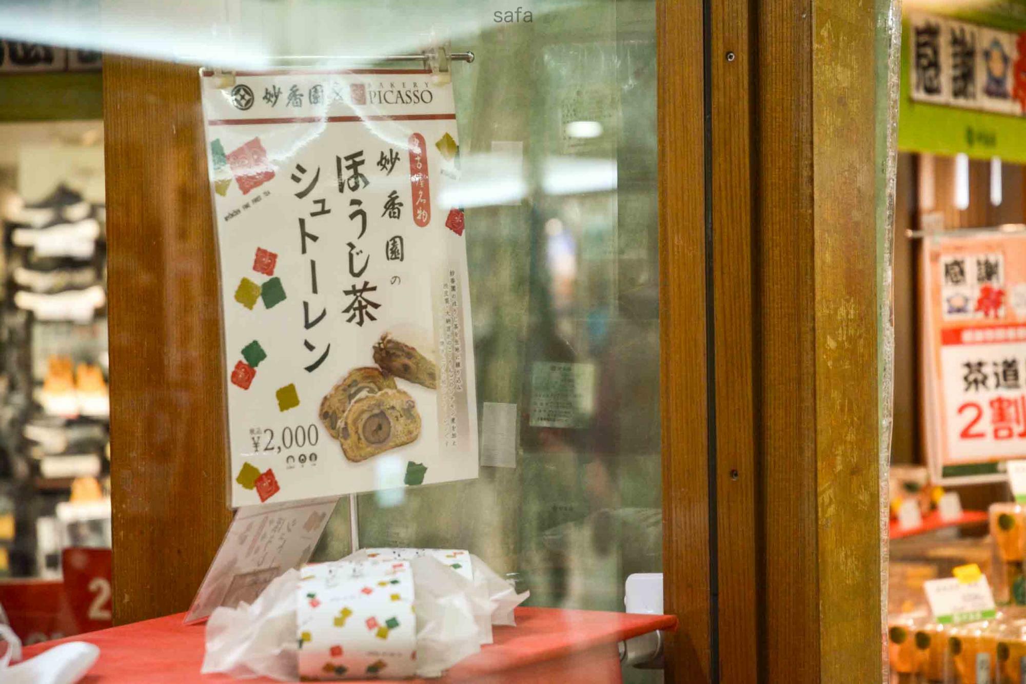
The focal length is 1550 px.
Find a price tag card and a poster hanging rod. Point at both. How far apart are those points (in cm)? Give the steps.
Price tag card: at (260, 551), depth ≈ 141.6 cm
Poster hanging rod: at (375, 59), depth ≈ 145.1 cm
Offset across the image ≈ 46.9 cm
Depth offset = 145.1 − 141.6 = 3.5 cm
Straight-line distance = √(offset across the image² + depth offset²) = √(46.9² + 3.5²) = 47.0 cm
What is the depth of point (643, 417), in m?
1.538
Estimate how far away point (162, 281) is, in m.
1.455
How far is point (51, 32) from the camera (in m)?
1.377
